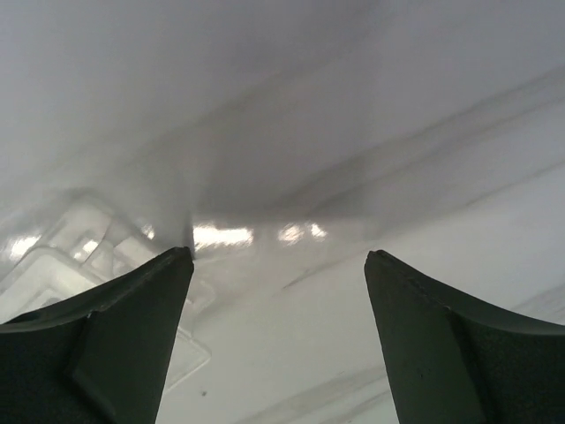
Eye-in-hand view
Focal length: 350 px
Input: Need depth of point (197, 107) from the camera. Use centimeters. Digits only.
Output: 12.4
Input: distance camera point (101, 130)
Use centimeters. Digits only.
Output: 12.4
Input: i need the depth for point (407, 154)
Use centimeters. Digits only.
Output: 14.2
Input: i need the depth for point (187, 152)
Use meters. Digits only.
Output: 0.131
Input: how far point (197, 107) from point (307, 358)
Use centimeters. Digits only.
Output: 14.3
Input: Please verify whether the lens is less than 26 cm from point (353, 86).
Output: Yes
